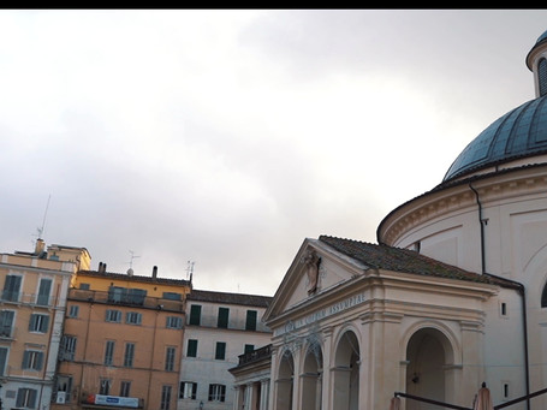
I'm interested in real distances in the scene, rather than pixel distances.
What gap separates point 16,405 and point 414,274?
30614 mm

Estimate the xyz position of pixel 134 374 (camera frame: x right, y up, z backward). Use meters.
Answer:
(-9.05, -11.07, -44.06)

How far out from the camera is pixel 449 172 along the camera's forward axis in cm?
2823

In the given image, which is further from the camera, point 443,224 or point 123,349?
point 123,349

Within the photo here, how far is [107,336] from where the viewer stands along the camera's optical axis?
44359 millimetres

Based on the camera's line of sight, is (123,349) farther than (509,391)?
Yes

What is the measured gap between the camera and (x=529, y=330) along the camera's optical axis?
67.4 ft

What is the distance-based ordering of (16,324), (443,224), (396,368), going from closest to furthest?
1. (396,368)
2. (443,224)
3. (16,324)

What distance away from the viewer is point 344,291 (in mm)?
20351

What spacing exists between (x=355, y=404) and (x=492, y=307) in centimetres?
633

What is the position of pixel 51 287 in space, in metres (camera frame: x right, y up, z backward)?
(-14.22, -5.35, -43.96)

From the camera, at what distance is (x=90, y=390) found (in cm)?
4267

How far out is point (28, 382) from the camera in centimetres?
4147

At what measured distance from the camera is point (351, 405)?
2331cm

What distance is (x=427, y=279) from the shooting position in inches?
758

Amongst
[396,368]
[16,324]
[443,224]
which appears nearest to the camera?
[396,368]

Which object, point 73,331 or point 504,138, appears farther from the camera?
point 73,331

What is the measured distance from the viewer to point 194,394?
4499 cm

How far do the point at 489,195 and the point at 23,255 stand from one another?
1271 inches

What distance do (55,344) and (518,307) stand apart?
1229 inches

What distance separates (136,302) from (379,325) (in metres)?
30.2

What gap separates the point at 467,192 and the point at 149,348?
28.3 meters

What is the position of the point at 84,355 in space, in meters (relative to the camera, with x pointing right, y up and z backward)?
(-12.02, -9.63, -43.47)
